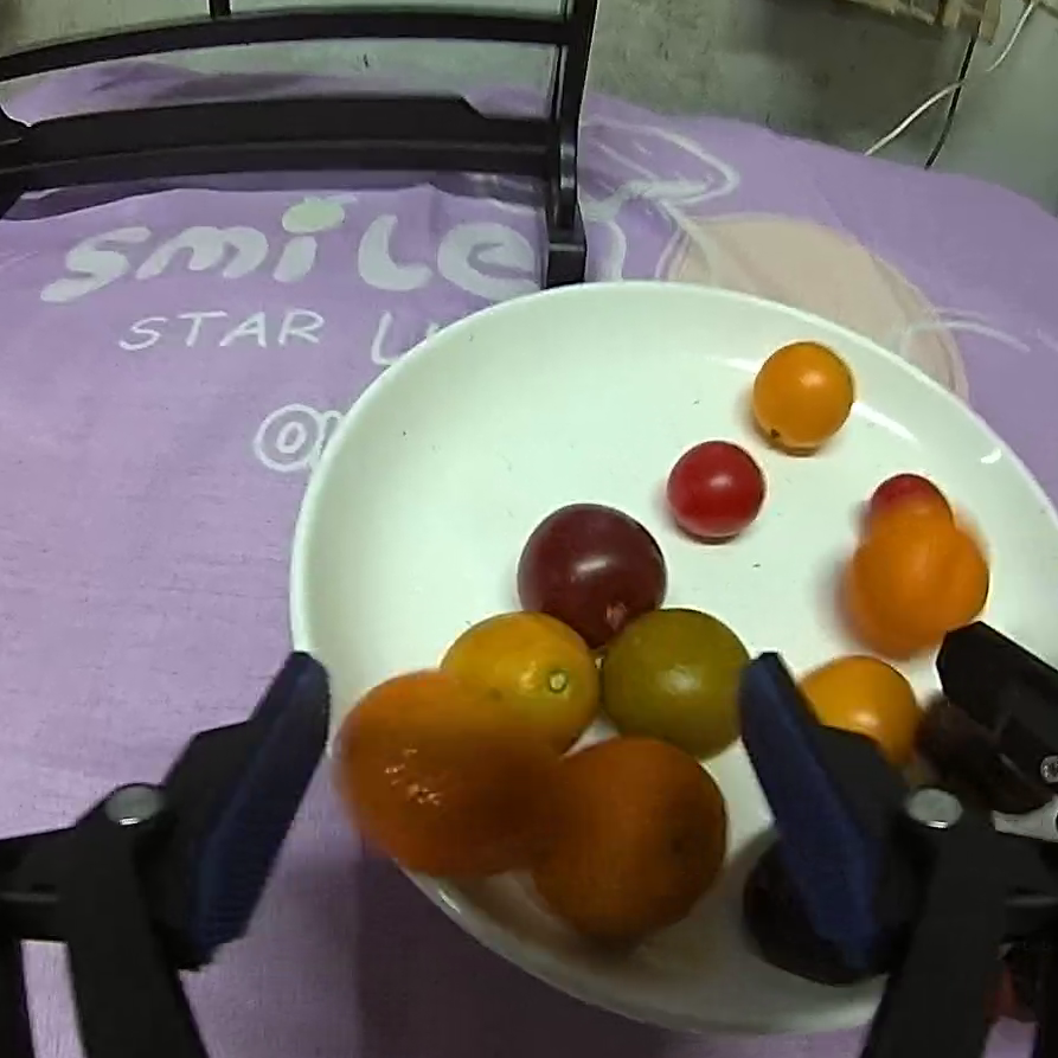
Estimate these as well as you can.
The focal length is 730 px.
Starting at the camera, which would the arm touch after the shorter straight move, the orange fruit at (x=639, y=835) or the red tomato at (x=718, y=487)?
The orange fruit
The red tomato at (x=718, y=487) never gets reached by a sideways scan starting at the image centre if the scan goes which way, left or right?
Left
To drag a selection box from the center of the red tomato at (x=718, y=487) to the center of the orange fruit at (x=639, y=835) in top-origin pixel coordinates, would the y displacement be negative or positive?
Positive
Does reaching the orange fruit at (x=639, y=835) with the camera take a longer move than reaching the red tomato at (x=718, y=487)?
No
